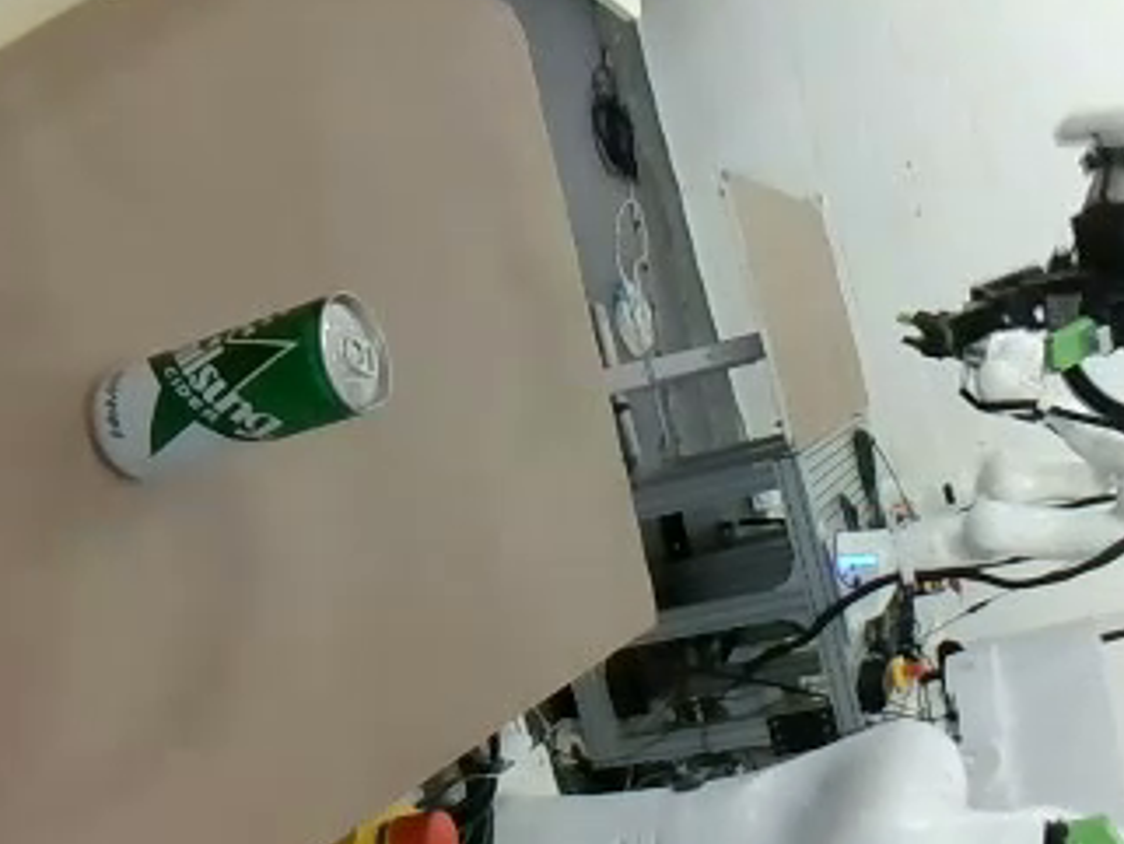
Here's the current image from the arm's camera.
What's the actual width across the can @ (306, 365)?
I'd say 1.8 in.

